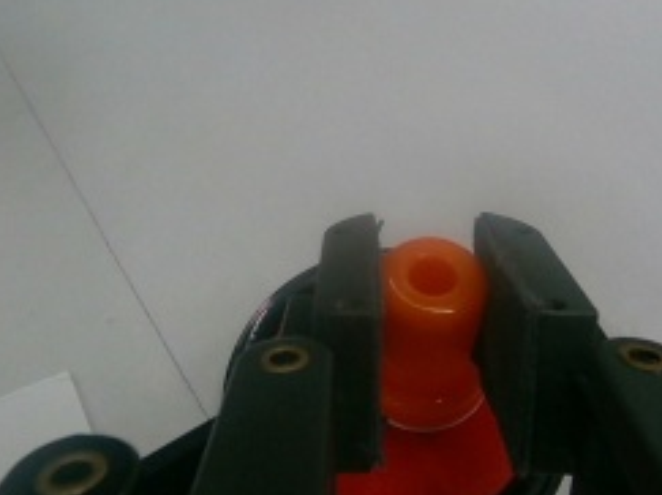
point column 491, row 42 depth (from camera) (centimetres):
21.2
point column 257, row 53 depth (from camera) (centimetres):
21.4
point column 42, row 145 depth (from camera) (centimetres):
18.8
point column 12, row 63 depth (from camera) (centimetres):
21.6
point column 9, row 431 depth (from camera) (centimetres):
13.0
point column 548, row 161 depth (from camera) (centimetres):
17.2
